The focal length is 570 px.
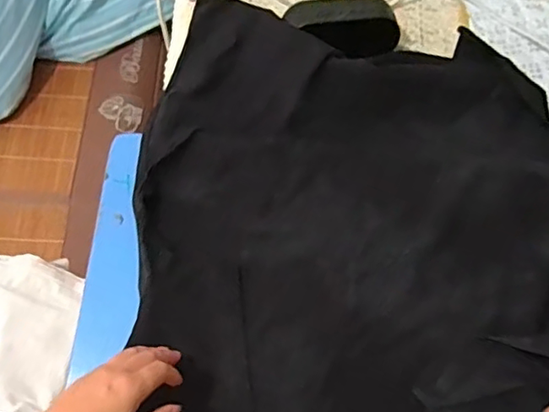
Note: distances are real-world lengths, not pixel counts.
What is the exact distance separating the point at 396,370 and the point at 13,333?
484 mm

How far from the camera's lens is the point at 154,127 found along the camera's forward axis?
65.5 cm

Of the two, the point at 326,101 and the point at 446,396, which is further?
the point at 326,101

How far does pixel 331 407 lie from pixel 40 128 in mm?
801

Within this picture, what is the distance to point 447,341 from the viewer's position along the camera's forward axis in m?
0.559

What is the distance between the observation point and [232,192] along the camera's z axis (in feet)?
2.049

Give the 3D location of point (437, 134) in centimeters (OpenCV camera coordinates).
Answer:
(18.2, -7.5, 65.7)

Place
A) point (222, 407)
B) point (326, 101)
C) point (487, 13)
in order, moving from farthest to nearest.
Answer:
1. point (487, 13)
2. point (326, 101)
3. point (222, 407)

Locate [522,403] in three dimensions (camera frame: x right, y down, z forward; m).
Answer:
(0.241, 0.193, 0.533)

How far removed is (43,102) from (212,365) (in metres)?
0.748

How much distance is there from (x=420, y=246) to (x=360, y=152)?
122 millimetres

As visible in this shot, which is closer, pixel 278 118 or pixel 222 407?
pixel 222 407

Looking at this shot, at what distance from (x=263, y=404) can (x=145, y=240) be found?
20.7cm

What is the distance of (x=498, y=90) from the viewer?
688 mm

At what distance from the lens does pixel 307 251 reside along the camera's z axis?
1.983ft

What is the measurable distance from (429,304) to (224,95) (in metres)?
0.332

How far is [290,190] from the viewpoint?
63.0 cm

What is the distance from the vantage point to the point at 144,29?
113.9 centimetres

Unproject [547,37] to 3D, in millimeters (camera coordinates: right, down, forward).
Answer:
(337, -201, 747)

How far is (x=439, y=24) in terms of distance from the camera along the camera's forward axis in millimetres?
763

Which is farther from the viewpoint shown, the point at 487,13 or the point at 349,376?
the point at 487,13

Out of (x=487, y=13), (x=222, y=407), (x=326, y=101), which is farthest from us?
(x=487, y=13)

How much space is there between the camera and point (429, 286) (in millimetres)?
588
